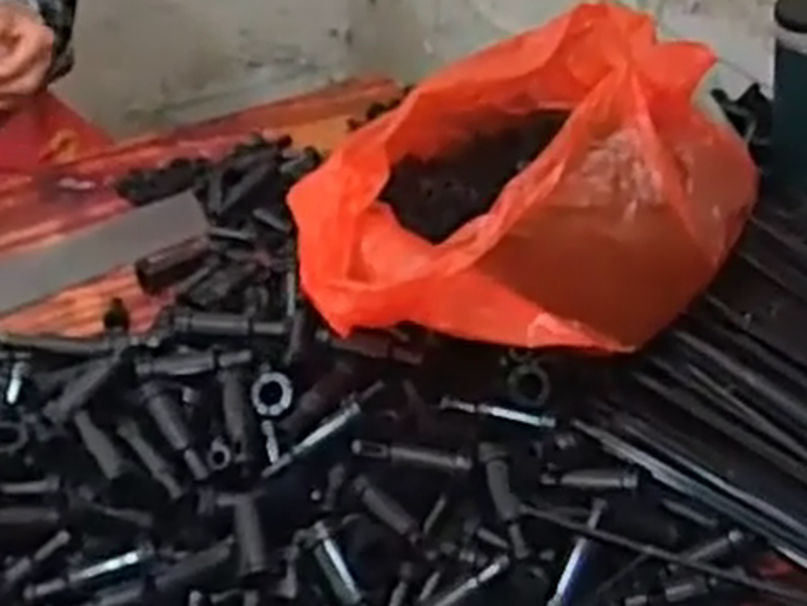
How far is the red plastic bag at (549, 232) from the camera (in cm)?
82.0
